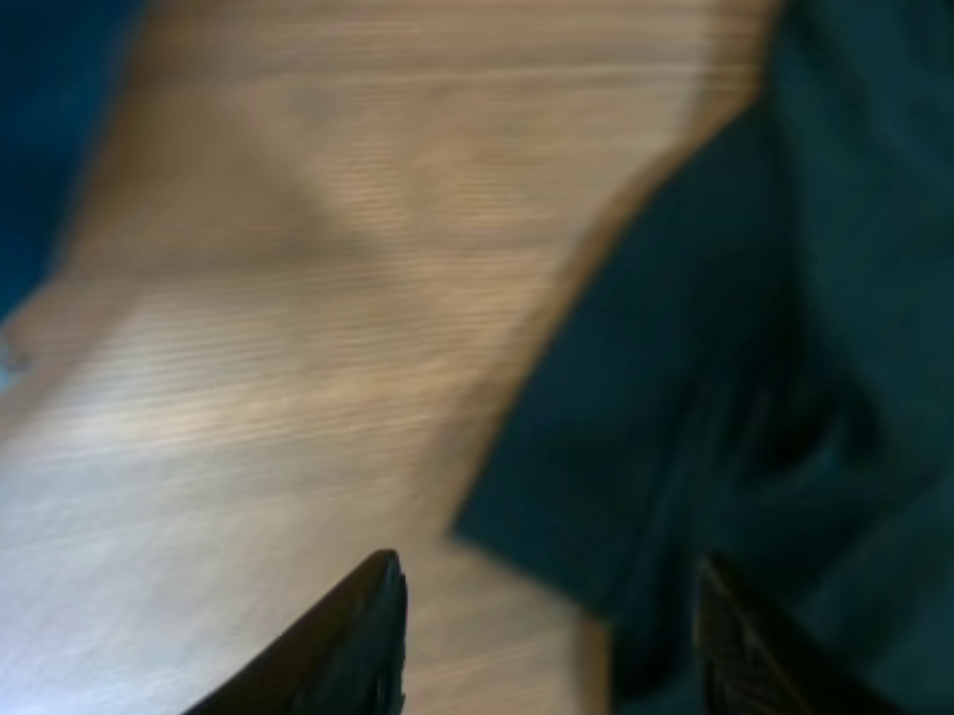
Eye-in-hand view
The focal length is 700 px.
- How much farther forward along the approach axis is the dark fabric seen at 884,380 than the fingertips in inches? Round it. Number only.
= 7
- How far is the dark fabric seen at 884,380 laterally from where the fingertips are in inches? Round it. Number only. Count right as positive.
= 5
